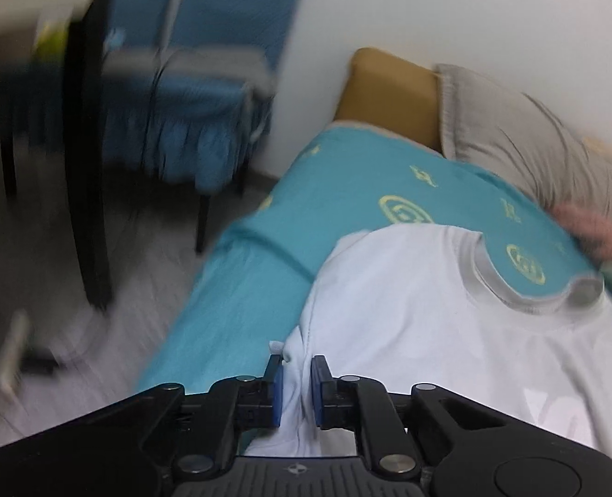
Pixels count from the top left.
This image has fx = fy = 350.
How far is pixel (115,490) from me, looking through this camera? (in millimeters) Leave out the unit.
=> 43
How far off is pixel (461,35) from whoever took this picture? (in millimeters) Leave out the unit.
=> 761
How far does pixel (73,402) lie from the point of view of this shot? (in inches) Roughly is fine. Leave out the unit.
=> 18
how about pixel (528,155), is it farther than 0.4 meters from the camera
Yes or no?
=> Yes
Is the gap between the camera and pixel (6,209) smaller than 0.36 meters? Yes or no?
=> No
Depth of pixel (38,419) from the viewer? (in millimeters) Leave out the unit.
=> 404
